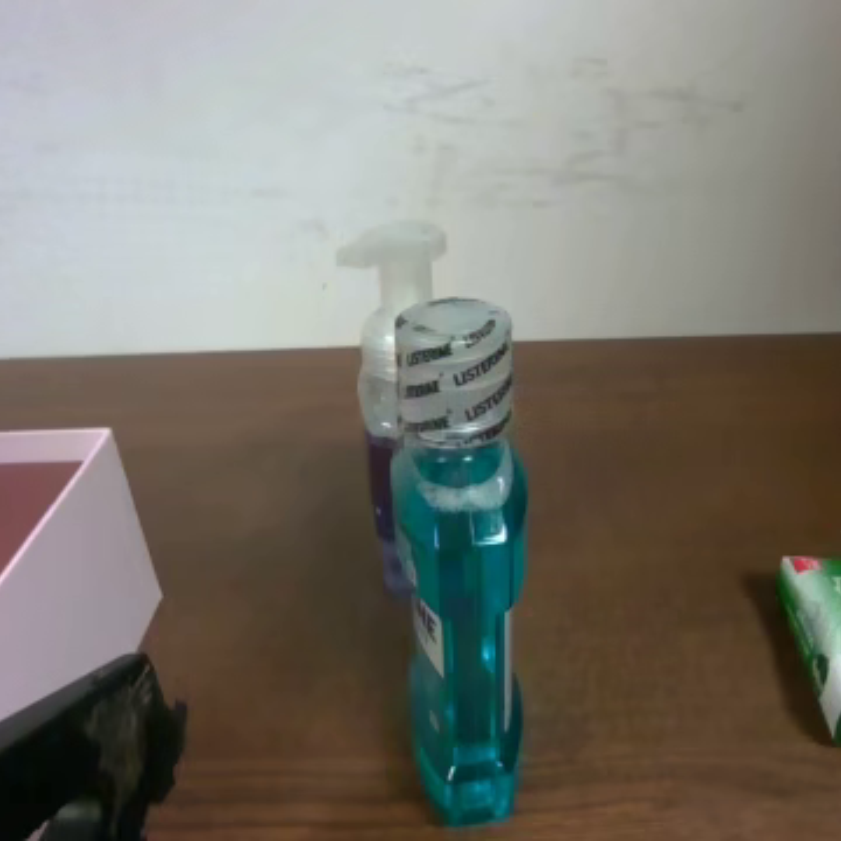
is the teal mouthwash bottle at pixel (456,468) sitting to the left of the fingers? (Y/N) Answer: Y
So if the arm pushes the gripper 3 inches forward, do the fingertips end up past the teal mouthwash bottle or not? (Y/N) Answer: N
